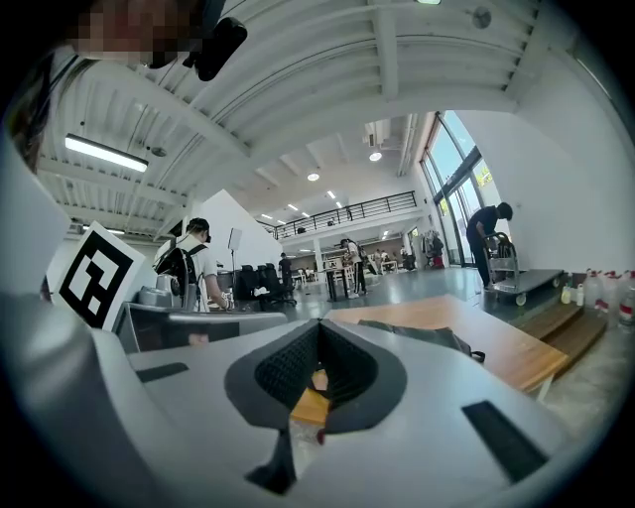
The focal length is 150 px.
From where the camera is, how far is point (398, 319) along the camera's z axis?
0.779 meters

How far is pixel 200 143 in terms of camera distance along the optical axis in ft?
4.686

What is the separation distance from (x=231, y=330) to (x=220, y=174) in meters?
2.745

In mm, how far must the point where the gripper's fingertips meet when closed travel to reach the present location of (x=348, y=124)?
1954

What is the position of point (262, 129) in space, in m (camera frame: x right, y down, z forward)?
(-0.747, -1.528, 1.561)

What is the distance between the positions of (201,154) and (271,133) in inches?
42.04

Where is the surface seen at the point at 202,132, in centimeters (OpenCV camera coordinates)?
(-136.0, -133.9, 120.1)

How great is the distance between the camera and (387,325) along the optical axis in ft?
1.829

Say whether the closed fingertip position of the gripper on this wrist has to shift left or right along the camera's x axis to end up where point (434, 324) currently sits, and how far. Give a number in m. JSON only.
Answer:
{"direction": "right", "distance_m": 0.574}

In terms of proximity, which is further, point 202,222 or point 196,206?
point 196,206

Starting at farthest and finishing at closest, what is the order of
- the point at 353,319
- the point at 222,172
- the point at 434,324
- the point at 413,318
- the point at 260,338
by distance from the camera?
the point at 222,172 → the point at 353,319 → the point at 413,318 → the point at 434,324 → the point at 260,338

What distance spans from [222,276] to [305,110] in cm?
312.0

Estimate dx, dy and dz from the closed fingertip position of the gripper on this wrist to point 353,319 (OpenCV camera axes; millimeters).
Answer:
(231, 432, 831)

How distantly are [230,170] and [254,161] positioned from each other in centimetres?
47.3

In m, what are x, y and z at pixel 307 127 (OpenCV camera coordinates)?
(-0.159, -1.431, 1.494)

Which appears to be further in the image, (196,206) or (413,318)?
(196,206)

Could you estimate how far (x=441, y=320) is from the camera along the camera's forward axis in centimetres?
60.7

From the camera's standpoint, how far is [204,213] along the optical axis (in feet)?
8.593

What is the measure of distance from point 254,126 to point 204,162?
100.7cm

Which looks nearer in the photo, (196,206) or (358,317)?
(358,317)

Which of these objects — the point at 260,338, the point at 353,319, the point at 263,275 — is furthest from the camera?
the point at 263,275

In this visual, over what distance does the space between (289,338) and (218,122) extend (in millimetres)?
2302

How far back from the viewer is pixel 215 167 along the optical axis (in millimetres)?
1939

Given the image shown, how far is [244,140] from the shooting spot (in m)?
1.666

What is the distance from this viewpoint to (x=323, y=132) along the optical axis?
1.493 meters

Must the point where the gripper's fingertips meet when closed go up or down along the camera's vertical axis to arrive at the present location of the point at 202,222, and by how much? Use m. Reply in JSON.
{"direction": "up", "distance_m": 0.271}

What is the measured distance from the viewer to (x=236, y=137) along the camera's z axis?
1577mm
